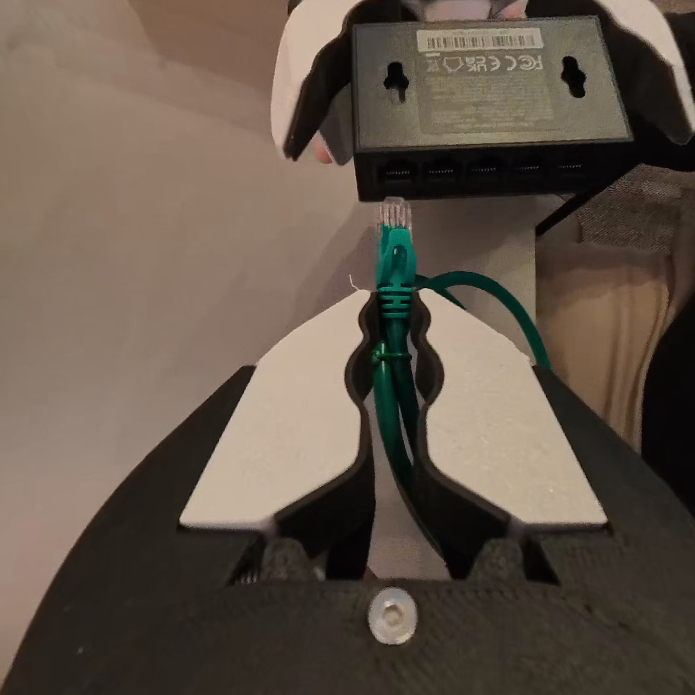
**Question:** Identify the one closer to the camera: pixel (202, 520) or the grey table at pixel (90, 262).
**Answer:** Pixel (202, 520).

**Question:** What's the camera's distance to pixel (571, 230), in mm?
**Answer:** ~1020 mm.

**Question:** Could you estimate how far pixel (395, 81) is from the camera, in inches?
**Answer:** ~5.0 in.

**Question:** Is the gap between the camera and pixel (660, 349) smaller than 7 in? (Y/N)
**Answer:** N.

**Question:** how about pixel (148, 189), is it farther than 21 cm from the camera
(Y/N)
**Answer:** Y.

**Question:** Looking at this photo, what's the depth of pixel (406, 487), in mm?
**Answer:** ~124 mm.

